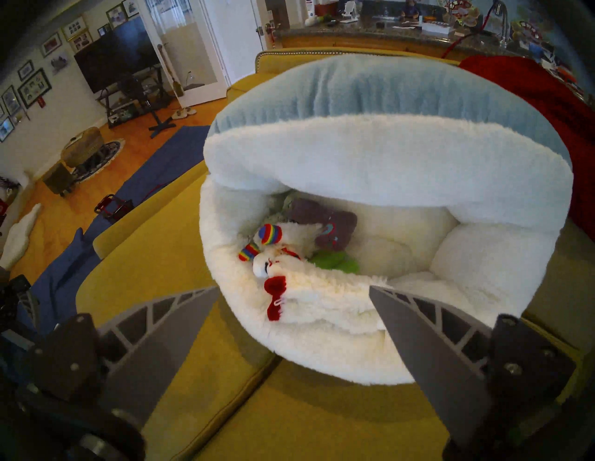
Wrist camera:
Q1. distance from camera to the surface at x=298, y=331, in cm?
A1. The depth is 28.1 cm.

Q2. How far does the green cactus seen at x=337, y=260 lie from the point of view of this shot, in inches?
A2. Its depth is about 14.0 in.

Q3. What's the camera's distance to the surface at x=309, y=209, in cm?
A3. Around 36.7 cm.

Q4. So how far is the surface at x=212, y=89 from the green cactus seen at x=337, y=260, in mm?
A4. Estimated: 3522 mm.

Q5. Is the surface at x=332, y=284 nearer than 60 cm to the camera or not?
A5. yes

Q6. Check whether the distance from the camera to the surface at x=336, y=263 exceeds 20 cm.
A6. yes

